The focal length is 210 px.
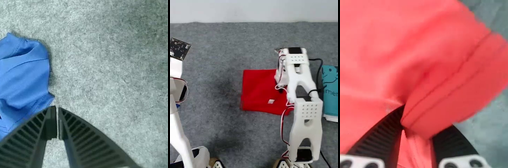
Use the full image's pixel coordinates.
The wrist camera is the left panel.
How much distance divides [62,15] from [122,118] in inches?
5.99

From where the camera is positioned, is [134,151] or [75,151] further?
[134,151]

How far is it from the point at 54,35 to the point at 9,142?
7.94 inches

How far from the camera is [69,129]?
109 millimetres

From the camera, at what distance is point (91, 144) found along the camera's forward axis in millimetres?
96

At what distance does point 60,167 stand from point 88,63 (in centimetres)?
14.2

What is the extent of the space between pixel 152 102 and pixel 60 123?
0.170 m

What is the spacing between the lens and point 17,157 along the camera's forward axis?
8.8 cm

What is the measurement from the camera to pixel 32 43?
0.885 ft

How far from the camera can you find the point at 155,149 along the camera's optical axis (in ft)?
0.858

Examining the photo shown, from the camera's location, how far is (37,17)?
0.907 feet

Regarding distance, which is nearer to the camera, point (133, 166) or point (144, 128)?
point (133, 166)

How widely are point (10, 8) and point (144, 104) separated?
219 mm

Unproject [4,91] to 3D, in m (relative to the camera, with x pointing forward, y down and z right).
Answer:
(0.251, 0.009, -0.098)

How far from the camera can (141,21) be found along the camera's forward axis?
10.10 inches

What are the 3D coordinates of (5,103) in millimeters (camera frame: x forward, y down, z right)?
(254, 24, -97)

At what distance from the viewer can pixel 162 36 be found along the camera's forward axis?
0.254m

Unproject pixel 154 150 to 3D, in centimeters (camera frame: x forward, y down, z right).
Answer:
(26.2, 7.9, 8.4)

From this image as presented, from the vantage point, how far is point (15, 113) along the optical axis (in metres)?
0.254

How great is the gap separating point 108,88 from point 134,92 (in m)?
0.031
